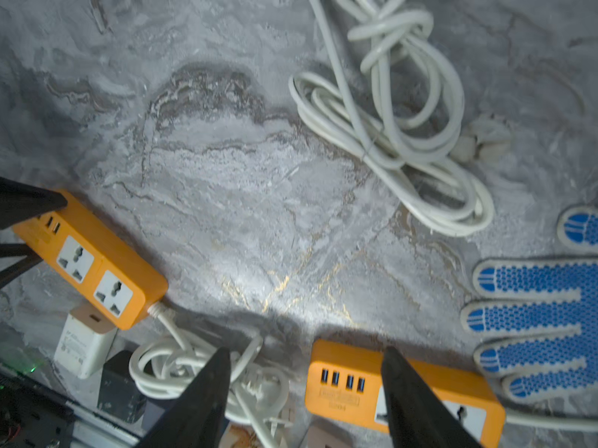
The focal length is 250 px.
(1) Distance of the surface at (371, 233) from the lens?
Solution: 22.5 cm or so.
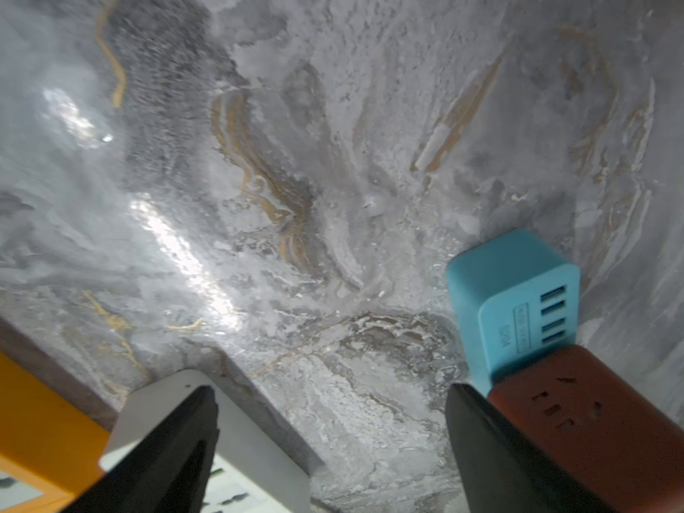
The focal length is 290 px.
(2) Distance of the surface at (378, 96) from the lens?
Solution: 10.8 cm or so.
